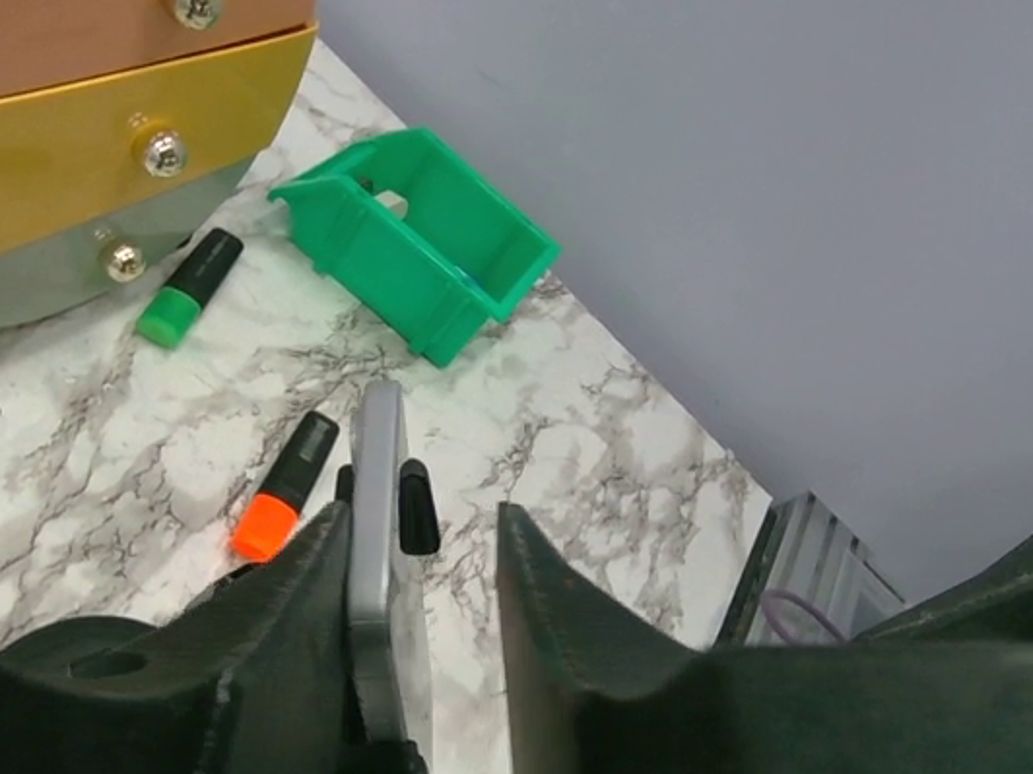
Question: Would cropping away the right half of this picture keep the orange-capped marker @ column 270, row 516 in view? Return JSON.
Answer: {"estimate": "yes"}

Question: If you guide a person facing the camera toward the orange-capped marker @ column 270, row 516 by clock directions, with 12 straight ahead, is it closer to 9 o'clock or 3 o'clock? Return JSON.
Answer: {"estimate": "3 o'clock"}

